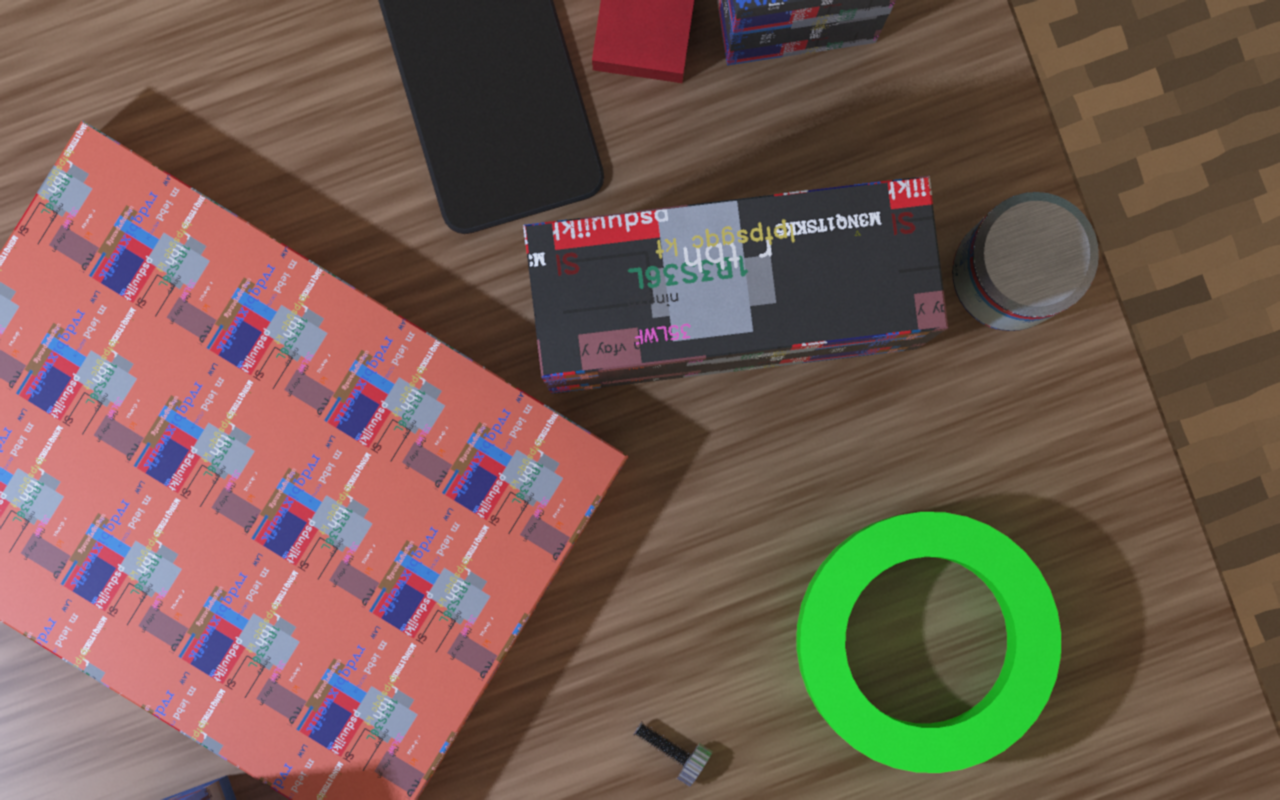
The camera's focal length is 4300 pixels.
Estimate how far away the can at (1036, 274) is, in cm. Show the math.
Actual span ≈ 5.2 cm
Edge pixels: (984, 218), (1067, 308)
Apparent span = √((1067 - 984)² + (308 - 218)²) = 122 px
Distance = focal length × actual span / apparent span = 4300 × 5.2 / 122 = 183.3 cm
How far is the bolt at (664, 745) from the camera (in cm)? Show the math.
Actual span ≈ 3.5 cm
Edge pixels: (637, 727), (701, 769)
Apparent span = √((701 - 637)² + (769 - 727)²) = 77 px
Distance = focal length × actual span / apparent span = 4300 × 3.5 / 77 = 195.5 cm
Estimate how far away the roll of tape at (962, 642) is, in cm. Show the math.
Actual span ≈ 11.6 cm
Edge pixels: (797, 642), (1060, 642)
Apparent span = 1060 - 797 = 263 px
Distance = focal length × actual span / apparent span = 4300 × 11.6 / 263 = 189.7 cm
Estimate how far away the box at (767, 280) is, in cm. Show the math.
Actual span ≈ 16.7 cm
Edge pixels: (533, 309), (939, 260)
Apparent span = √((939 - 533)² + (309 - 260)²) = 409 px
Distance = focal length × actual span / apparent span = 4300 × 16.7 / 409 = 175.6 cm
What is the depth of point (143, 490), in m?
1.896
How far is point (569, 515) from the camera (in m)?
1.896
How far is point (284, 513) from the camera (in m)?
1.896
